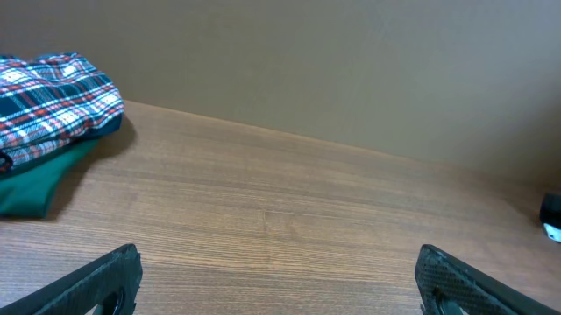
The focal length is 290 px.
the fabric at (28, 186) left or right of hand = Left.
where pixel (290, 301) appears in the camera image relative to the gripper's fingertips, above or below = Below.
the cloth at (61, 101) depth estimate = 36cm.
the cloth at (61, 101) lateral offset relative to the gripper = Left: 28cm.
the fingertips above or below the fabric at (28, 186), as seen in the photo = Below.
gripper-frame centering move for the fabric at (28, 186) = Left: 25cm, down: 8cm.
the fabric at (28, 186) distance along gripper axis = 17cm.
